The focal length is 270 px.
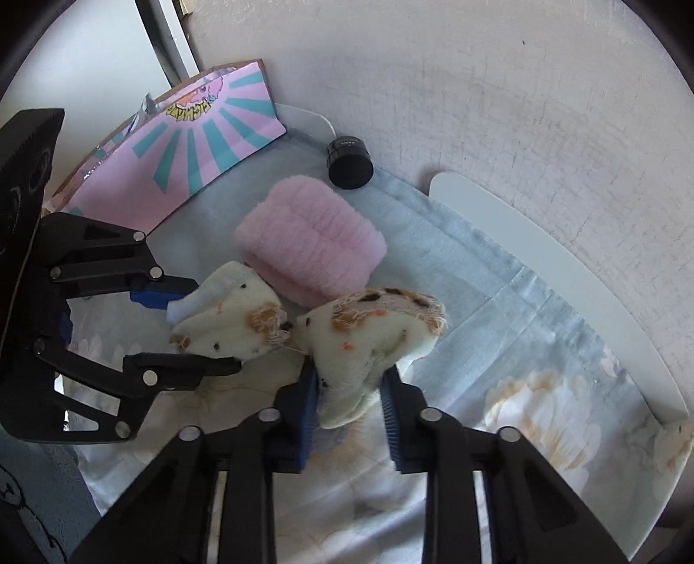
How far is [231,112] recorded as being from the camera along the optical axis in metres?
0.20

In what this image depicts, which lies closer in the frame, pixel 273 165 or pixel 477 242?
pixel 477 242

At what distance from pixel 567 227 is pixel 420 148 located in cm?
10.0

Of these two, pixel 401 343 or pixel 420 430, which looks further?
pixel 401 343

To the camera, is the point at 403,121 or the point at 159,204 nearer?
the point at 403,121

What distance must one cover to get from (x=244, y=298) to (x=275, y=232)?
33 mm

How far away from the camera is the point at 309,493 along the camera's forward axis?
0.11 m

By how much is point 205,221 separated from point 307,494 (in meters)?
0.22

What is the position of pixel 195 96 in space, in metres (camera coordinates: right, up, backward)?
(-0.137, 0.179, -0.164)

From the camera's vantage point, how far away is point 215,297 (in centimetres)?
11.4

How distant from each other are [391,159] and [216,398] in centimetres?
19.7

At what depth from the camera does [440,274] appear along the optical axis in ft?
0.51

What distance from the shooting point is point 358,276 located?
0.13m

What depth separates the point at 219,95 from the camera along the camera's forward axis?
17.8 centimetres

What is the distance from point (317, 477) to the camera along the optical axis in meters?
0.11

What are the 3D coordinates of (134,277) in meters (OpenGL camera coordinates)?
(-0.110, 0.009, -0.107)

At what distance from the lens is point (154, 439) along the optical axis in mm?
125

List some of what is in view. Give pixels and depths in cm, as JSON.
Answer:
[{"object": "folded pink fluffy towel", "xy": [312, 242], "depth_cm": 11.7}, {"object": "floral cloth", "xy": [497, 330], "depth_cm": 13.3}, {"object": "small black cylinder", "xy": [351, 162], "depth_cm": 17.9}]
